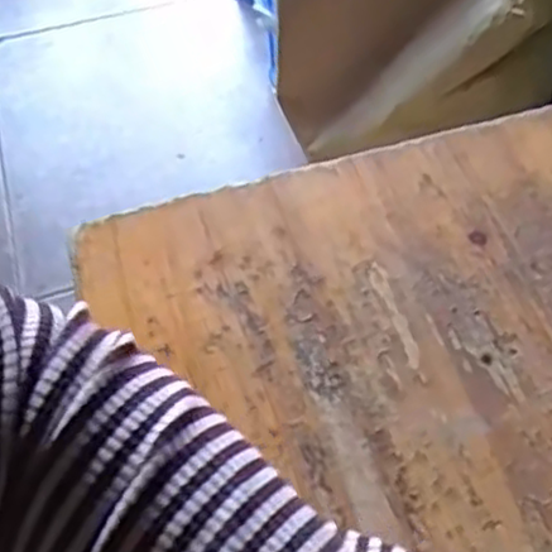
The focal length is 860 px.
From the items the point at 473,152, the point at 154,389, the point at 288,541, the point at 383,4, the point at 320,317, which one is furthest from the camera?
the point at 383,4

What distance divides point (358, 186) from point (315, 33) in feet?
2.476

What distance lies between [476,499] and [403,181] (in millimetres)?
158

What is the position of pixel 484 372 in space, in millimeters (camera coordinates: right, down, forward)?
(83, 38, 338)

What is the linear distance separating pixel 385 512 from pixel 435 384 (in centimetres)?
5.6

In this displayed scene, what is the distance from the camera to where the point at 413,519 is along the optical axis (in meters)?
0.306

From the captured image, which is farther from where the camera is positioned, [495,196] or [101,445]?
[495,196]

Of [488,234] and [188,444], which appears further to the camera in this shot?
[488,234]

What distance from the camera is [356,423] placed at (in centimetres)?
33.1

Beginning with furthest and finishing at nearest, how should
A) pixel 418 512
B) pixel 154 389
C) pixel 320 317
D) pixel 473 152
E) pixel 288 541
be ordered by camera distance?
pixel 473 152 > pixel 320 317 > pixel 418 512 > pixel 154 389 > pixel 288 541

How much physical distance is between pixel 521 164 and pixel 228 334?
0.523ft

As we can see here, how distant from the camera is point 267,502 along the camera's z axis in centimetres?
25.6

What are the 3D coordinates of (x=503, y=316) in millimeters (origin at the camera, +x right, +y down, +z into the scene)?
(95, 17, 351)

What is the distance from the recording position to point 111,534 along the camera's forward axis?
0.250 meters

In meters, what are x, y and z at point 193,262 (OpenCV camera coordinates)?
(-0.036, -0.006, 0.387)

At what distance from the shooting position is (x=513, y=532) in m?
0.300

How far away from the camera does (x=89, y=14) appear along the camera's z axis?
1682mm

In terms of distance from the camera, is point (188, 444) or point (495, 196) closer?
point (188, 444)

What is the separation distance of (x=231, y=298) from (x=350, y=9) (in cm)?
78.3

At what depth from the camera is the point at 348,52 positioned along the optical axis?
3.659 ft

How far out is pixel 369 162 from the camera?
0.411 metres

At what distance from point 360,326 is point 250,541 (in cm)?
12.9

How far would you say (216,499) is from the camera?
0.252 meters
